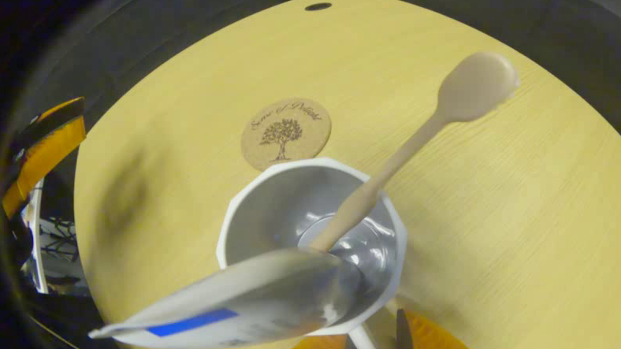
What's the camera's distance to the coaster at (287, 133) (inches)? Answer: 10.0
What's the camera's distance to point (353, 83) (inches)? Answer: 10.6
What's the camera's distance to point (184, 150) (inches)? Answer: 11.5
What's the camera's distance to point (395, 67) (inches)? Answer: 10.6
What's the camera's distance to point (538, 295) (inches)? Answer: 4.6
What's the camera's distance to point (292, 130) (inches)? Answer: 10.0
